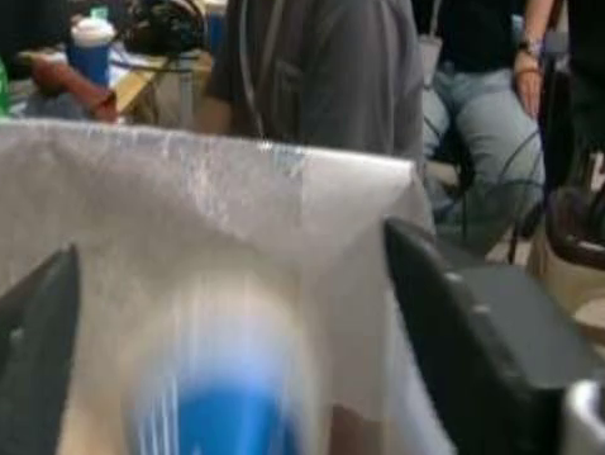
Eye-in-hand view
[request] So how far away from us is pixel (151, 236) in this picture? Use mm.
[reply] 306 millimetres.
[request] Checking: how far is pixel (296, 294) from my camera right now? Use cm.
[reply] 30.6 centimetres.
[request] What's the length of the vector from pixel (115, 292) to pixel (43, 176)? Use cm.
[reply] 5.9 centimetres.
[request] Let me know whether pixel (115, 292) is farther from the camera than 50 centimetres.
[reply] No.
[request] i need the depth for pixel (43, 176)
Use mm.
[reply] 296 millimetres.
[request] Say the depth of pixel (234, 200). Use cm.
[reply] 29.9 centimetres.
